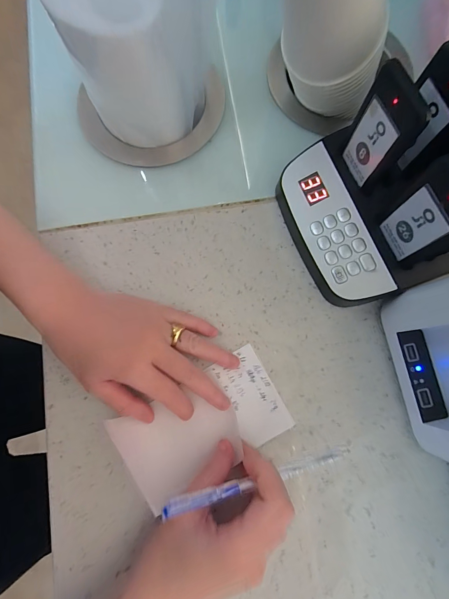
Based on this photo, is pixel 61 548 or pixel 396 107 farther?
pixel 61 548

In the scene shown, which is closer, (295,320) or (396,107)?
(396,107)

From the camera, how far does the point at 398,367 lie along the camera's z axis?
27.2cm

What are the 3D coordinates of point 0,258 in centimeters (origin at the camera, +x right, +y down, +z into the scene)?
(-16.6, -3.1, 22.9)

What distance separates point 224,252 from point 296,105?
185mm

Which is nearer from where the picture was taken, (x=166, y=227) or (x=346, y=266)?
(x=346, y=266)

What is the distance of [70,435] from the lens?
0.871 ft

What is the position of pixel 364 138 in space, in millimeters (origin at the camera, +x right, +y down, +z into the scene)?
(107, -122, 236)

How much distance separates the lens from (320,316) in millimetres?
283

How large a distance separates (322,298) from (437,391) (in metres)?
0.115

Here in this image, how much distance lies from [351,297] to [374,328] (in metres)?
0.045

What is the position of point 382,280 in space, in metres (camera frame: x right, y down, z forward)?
(0.130, -0.015, 0.255)

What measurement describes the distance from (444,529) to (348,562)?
0.085 m

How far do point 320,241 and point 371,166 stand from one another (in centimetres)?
6.8

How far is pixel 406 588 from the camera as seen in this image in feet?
0.814

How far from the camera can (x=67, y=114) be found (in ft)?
1.170

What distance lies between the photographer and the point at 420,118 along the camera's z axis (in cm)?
18.7

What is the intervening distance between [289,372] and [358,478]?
4.06 inches

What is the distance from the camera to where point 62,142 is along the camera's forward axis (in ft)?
1.288

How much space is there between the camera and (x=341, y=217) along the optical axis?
0.265 m

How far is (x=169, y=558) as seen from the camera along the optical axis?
20.0 centimetres

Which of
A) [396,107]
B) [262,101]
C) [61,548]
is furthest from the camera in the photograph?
[262,101]

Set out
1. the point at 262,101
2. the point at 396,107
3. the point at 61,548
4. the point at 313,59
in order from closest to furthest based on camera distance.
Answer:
1. the point at 396,107
2. the point at 313,59
3. the point at 61,548
4. the point at 262,101
